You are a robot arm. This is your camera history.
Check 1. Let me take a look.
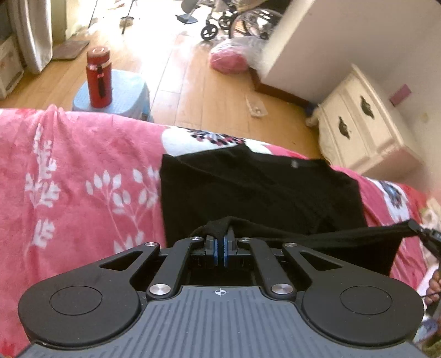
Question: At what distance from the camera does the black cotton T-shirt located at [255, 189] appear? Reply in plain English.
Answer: The estimated depth of the black cotton T-shirt located at [255, 189] from the camera is 32.2cm.

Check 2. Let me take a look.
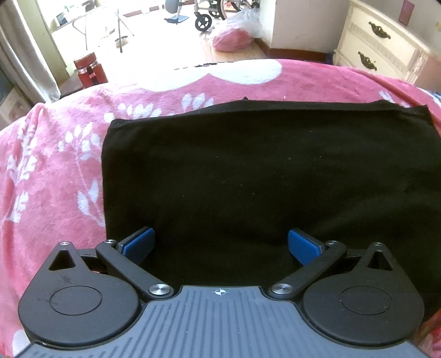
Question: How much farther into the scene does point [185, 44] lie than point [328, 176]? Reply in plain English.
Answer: How much farther point [185, 44] is than point [328, 176] from the camera: 110.2cm.

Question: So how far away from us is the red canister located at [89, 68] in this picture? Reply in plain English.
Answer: The red canister located at [89, 68] has a depth from the camera of 42.3cm.

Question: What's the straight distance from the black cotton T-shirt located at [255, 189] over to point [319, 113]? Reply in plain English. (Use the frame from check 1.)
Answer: The real-world distance between the black cotton T-shirt located at [255, 189] and point [319, 113] is approximately 109.9cm.

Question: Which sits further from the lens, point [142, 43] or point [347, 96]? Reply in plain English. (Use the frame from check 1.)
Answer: Given point [347, 96] and point [142, 43], the farther one from the lens is point [142, 43].

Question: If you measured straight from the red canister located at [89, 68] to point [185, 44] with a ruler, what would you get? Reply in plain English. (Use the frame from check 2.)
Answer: Taking depth into account, the red canister located at [89, 68] and point [185, 44] are 109.2cm apart.

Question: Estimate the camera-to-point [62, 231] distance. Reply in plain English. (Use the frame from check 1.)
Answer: Point [62, 231] sits 20.0cm from the camera.

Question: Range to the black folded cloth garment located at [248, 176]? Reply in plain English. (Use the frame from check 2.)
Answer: The distance from the camera to the black folded cloth garment located at [248, 176] is 16.0cm.

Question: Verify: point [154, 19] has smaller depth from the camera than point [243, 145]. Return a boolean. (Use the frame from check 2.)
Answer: false

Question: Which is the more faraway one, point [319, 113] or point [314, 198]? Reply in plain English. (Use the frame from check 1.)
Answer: Of point [319, 113] and point [314, 198], the one with the larger depth is point [319, 113].

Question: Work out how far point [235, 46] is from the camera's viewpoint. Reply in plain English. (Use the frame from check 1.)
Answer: The estimated depth of point [235, 46] from the camera is 117.7cm.

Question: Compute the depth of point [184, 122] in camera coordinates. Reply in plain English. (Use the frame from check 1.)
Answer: Along the camera's viewing axis, point [184, 122] is 97.1cm out.

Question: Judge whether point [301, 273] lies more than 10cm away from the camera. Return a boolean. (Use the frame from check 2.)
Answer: false

